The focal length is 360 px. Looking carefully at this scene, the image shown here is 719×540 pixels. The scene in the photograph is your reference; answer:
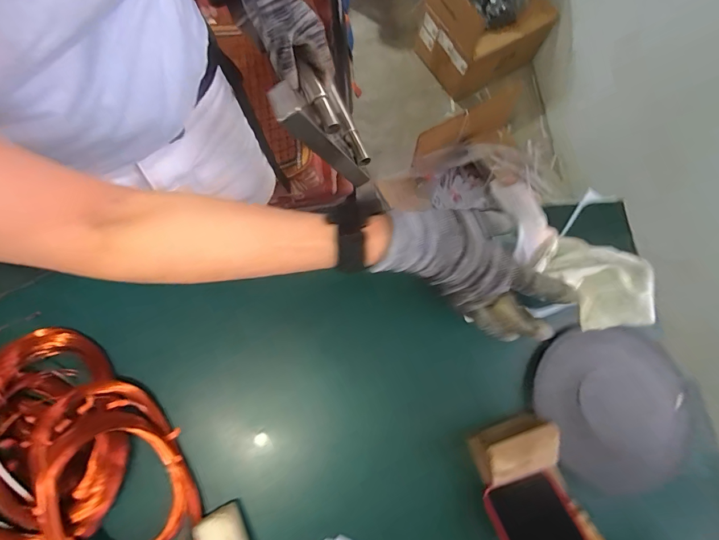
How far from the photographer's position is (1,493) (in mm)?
382

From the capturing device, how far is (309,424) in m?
0.48

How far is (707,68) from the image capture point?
74.4 cm

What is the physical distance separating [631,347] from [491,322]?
25.4 centimetres

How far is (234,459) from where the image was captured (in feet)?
1.46

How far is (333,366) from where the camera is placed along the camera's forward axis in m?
0.51

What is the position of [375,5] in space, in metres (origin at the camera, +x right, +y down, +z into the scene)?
(0.068, -1.101, 1.503)

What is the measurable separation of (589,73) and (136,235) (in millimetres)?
1405

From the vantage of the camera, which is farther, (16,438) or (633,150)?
(633,150)

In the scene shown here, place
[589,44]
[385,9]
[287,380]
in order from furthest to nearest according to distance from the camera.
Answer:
[385,9]
[589,44]
[287,380]

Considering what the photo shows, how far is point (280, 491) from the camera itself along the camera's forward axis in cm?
43.8

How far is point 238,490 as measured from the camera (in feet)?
1.41

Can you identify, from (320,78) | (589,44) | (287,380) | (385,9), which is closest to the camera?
(320,78)

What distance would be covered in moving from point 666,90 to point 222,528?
124.3cm

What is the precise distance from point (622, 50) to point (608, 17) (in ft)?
0.42

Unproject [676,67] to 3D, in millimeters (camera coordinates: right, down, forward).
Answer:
(737, -471, 838)

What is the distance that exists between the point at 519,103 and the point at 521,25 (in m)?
0.32

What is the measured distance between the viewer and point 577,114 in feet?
3.99

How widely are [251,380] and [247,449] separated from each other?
8.5cm

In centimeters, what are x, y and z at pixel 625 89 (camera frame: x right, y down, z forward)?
(75.5, -51.3, 102.2)

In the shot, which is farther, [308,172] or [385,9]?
[385,9]

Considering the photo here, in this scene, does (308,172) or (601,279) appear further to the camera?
(308,172)

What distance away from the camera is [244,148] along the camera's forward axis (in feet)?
1.76
